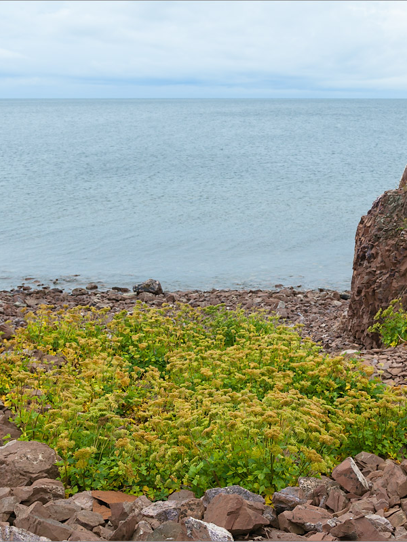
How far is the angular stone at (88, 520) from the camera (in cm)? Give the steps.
Opposite edges: (73, 515), (104, 524)
Real span ≈ 25.9 cm
Apparent span = √((104 - 73)² + (524 - 515)²) = 32 px
Focal length ≈ 610 px
Depth = focal length · real span / apparent span = 610 · 25.9 / 32 = 493.7 cm
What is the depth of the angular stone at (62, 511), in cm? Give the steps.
Opposite edges: (44, 508), (80, 508)
Real span ≈ 29.7 cm
Apparent span = 80 - 44 = 36 px
Depth = focal length · real span / apparent span = 610 · 29.7 / 36 = 503.2 cm
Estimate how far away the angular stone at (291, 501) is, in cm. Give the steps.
Opposite edges: (273, 505), (304, 492)
Real span ≈ 28.5 cm
Apparent span = √((304 - 273)² + (505 - 492)²) = 34 px
Depth = focal length · real span / apparent span = 610 · 28.5 / 34 = 511.3 cm
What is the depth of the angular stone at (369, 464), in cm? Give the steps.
Opposite edges: (362, 471), (383, 458)
Real span ≈ 25.1 cm
Apparent span = √((383 - 362)² + (471 - 458)²) = 25 px
Depth = focal length · real span / apparent span = 610 · 25.1 / 25 = 612.4 cm
